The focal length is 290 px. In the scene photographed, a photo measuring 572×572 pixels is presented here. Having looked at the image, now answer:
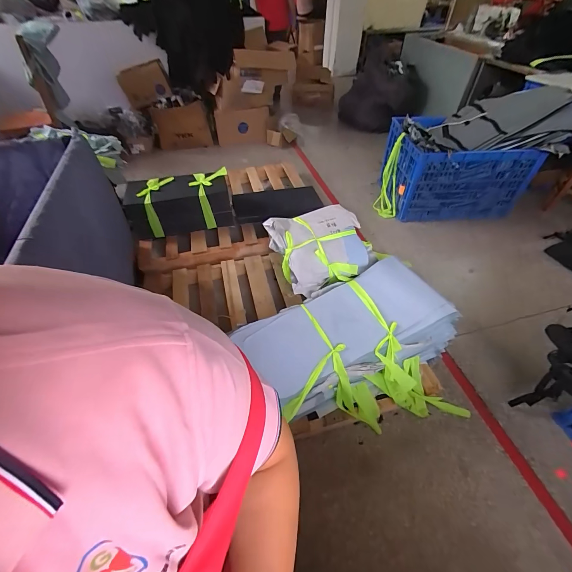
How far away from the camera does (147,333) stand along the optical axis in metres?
0.172

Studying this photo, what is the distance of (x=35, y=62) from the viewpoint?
1.861m

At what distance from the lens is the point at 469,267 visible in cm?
171.2

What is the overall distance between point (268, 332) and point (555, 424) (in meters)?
1.209

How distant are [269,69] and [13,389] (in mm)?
2809

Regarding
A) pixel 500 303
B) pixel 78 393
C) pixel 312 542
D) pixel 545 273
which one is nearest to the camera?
pixel 78 393

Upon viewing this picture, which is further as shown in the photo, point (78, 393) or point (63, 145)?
point (63, 145)

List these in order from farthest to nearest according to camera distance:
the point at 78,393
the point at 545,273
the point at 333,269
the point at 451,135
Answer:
1. the point at 451,135
2. the point at 545,273
3. the point at 333,269
4. the point at 78,393

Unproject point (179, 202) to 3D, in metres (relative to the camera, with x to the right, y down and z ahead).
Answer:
(-0.599, -0.470, 1.646)

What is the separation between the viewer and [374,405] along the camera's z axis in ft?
3.660

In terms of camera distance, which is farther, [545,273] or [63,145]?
[545,273]

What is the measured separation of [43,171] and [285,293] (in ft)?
3.921

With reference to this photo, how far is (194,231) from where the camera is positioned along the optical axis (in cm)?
175.2

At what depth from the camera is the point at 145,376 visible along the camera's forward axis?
169 mm

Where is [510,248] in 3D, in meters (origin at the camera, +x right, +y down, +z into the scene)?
(1.398, -0.231, 1.822)

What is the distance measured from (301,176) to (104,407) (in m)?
2.458

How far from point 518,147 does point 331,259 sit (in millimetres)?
1459

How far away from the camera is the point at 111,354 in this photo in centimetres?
15.8

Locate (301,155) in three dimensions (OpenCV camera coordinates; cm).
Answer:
(13.8, -114.9, 256.8)

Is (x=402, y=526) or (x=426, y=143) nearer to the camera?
(x=402, y=526)

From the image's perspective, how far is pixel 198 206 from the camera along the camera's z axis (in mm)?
1658

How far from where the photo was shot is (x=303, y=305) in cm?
124.5

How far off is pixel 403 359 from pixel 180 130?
2.504m
